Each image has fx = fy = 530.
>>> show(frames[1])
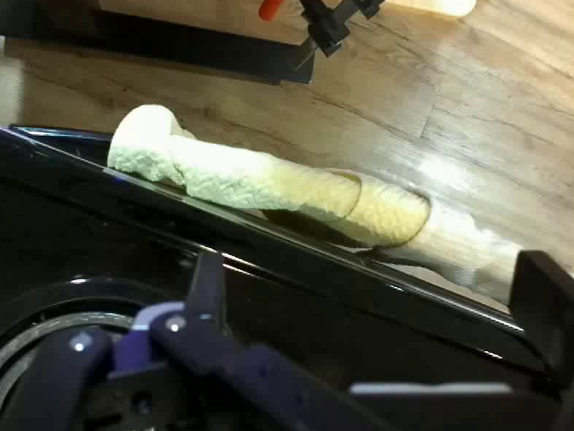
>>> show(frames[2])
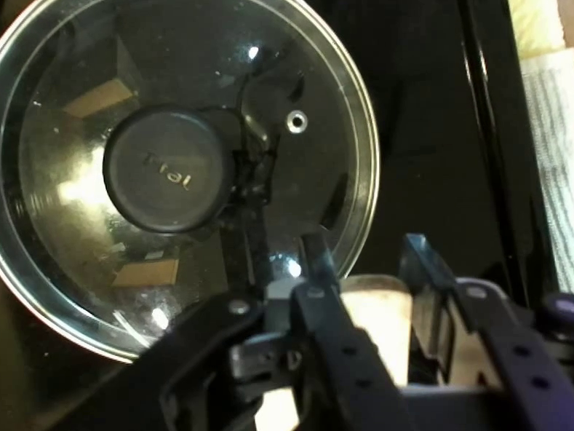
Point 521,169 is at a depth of 31.3 cm.
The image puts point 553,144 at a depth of 38.0 cm.
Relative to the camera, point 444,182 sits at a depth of 31.3 cm.
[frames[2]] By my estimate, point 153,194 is 21.2 cm from the camera.
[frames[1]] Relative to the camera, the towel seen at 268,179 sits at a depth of 42.2 cm.
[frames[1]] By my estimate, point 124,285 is 33.3 cm from the camera.
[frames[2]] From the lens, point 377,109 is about 30.5 cm away.
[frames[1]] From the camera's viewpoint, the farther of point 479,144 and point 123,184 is point 479,144.
